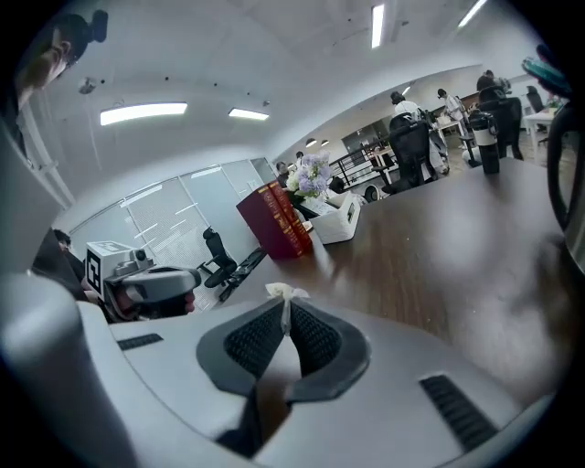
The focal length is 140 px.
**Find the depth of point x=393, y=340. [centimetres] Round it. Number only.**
4

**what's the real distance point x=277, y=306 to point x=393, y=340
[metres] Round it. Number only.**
0.08

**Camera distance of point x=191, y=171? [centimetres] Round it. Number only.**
244

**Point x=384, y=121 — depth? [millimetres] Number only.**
3117

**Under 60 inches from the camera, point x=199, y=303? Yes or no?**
No.

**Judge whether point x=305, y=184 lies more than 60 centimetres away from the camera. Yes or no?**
No.

